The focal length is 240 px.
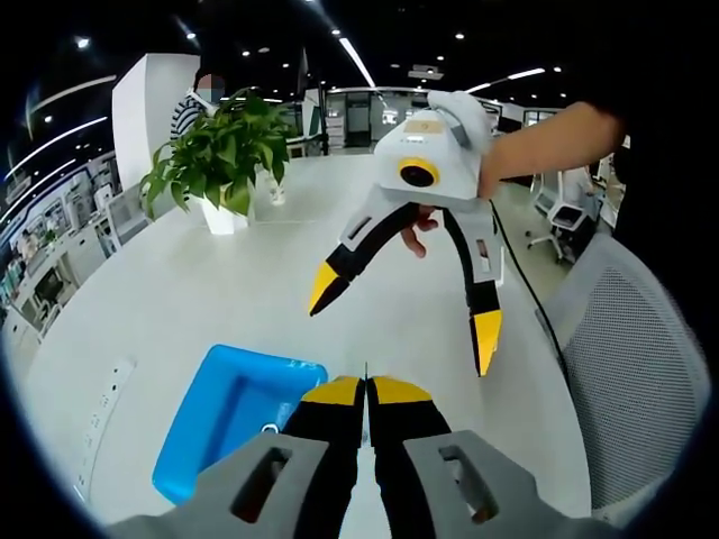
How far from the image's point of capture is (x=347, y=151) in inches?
203.21

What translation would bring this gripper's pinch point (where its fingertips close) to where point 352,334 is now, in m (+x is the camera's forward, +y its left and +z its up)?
(0.160, 0.017, -0.018)

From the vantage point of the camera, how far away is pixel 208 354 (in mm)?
181

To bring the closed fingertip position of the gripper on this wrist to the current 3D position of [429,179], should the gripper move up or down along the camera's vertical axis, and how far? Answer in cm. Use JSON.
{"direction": "up", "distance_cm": 11.6}

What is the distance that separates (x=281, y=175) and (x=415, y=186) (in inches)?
18.10

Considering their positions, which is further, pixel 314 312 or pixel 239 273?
pixel 239 273

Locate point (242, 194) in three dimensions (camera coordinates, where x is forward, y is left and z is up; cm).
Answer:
(42.0, 24.7, 15.3)

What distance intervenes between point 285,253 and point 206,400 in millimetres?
314

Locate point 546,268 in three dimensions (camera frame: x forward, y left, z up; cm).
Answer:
(168.1, -166.0, 0.9)

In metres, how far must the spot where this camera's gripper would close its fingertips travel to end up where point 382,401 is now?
0.032

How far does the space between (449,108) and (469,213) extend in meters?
0.081

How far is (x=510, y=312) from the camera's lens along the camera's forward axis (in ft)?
0.948

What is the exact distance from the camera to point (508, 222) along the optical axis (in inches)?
96.99

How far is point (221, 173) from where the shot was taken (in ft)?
1.289

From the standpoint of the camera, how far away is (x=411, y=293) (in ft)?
1.095

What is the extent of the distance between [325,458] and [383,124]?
243.17 inches

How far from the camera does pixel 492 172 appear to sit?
0.188 meters

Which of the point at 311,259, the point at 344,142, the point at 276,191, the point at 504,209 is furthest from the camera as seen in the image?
the point at 344,142

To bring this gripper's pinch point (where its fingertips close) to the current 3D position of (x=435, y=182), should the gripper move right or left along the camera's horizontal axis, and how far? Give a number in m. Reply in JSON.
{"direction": "right", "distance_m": 0.043}

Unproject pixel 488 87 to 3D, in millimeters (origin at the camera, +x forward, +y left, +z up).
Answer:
(3834, -3013, 4423)

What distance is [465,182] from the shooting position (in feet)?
0.448

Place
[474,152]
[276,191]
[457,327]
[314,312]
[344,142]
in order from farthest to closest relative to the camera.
[344,142] > [276,191] > [457,327] > [314,312] > [474,152]

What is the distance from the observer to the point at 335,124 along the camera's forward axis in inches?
201.47

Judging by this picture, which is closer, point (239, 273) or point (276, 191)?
point (239, 273)

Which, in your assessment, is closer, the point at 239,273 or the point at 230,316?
the point at 230,316

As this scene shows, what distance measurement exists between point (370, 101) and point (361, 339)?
6104mm

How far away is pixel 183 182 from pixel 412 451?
0.535 m
